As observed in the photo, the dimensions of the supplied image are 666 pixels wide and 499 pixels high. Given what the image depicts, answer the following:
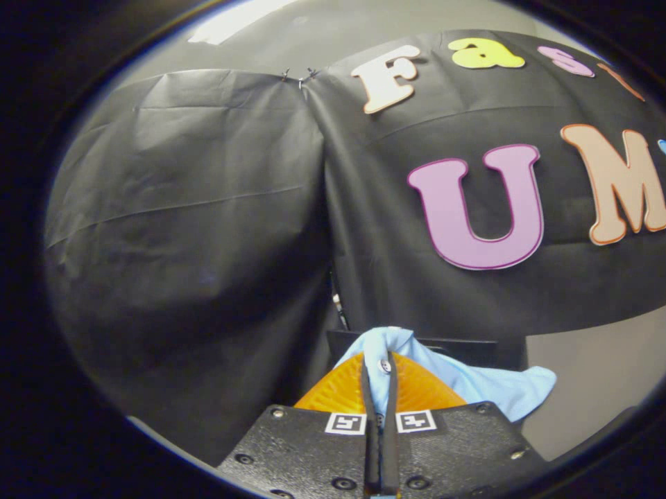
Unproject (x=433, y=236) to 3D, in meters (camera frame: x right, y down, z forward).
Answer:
(0.238, -0.037, 0.507)

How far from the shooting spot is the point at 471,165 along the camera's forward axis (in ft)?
1.32

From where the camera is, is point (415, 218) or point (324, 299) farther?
point (324, 299)

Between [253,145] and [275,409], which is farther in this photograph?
[253,145]

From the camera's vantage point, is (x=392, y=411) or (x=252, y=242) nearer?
(x=392, y=411)

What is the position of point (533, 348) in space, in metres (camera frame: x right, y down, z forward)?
(0.264, 0.158, 0.191)

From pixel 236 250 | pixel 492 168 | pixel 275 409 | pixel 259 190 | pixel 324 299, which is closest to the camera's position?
pixel 275 409

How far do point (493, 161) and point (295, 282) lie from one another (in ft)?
1.88

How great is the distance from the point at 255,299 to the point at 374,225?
37.4cm

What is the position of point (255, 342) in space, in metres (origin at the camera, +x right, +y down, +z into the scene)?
(-0.198, 0.246, 0.484)

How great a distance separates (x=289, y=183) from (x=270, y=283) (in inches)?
11.96

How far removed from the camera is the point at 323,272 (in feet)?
2.07

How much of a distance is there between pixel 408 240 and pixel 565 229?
0.38 metres

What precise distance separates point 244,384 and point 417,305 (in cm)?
50.9

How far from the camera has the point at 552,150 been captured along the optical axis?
0.25 m

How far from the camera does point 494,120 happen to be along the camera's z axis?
0.33 meters

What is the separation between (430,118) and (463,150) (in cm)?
13.8

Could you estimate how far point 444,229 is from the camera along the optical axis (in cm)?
48.2

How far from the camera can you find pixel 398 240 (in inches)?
22.38

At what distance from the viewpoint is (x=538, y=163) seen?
0.29 m

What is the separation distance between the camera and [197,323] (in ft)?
1.34

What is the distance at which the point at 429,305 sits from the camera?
52.7 centimetres

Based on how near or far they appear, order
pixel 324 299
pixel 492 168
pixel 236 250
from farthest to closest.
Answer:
pixel 324 299
pixel 236 250
pixel 492 168
